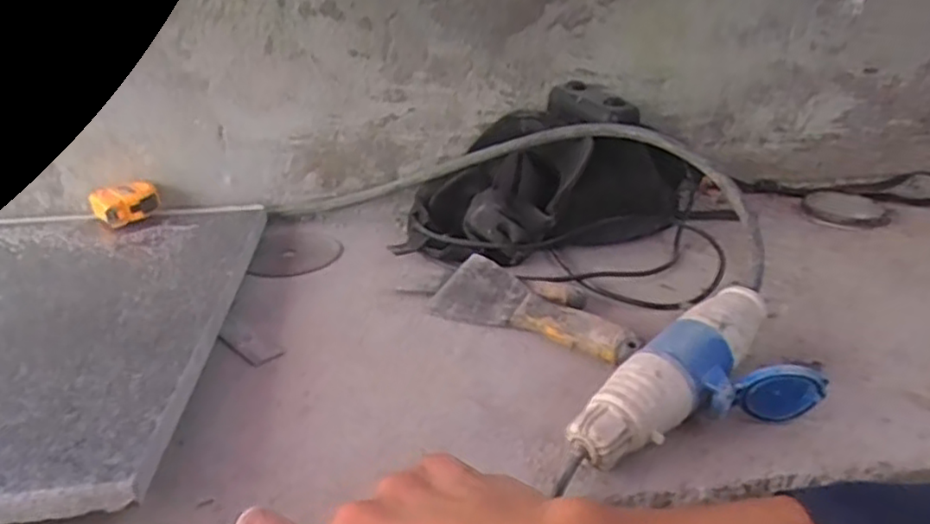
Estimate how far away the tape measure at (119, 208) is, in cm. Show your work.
Edge pixels: (91, 212), (158, 195)
Actual size ≈ 7.1 cm
Apparent size = √((158 − 91)² + (212 − 195)²) = 69 px
Focal length ≈ 660 px
Distance from the camera = focal length × actual size ÷ apparent size = 660 × 7.1 ÷ 69 = 67.9 cm
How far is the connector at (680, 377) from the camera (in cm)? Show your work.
Edge pixels: (574, 449), (763, 300)
Actual size ≈ 14.9 cm
Apparent size = √((763 − 574)² + (449 − 300)²) = 241 px
Distance from the camera = focal length × actual size ÷ apparent size = 660 × 14.9 ÷ 241 = 40.8 cm
